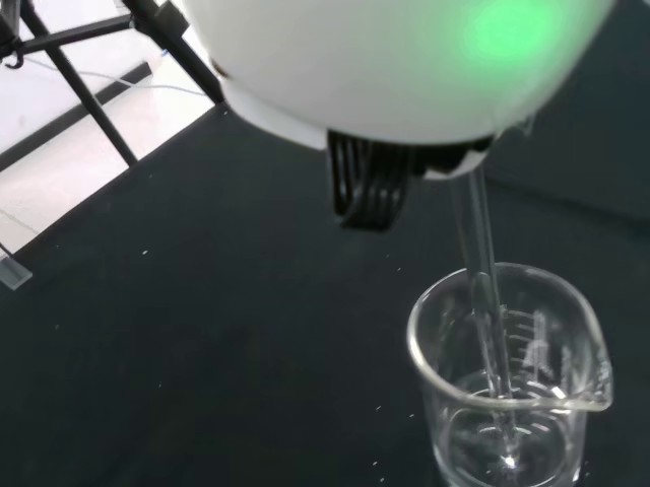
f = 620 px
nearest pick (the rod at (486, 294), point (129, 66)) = the rod at (486, 294)
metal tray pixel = no metal tray in view
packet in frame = no
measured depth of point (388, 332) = 358 mm
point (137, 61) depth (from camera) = 2308 mm
